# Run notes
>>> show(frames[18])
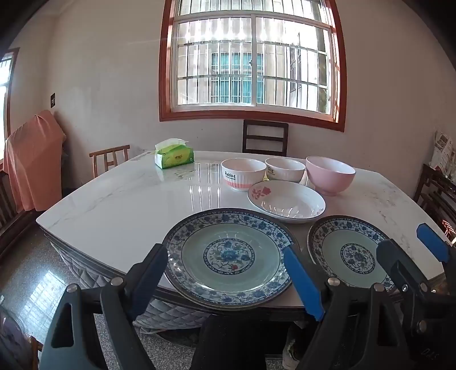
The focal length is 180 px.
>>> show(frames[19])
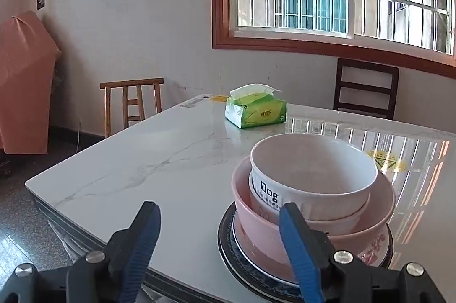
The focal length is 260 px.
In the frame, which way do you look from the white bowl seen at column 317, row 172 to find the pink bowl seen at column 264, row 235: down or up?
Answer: down
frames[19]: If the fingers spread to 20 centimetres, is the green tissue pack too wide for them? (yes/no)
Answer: no
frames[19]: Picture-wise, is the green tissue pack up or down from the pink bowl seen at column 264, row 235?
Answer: up
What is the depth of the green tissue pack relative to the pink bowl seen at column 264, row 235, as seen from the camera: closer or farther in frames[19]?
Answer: farther
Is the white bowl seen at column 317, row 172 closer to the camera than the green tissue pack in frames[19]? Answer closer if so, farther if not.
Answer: closer
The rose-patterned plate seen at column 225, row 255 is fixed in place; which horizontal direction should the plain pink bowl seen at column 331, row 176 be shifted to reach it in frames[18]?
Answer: left
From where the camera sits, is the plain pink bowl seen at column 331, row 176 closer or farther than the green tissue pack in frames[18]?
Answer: closer
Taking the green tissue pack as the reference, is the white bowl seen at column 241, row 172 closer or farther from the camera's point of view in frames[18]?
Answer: closer
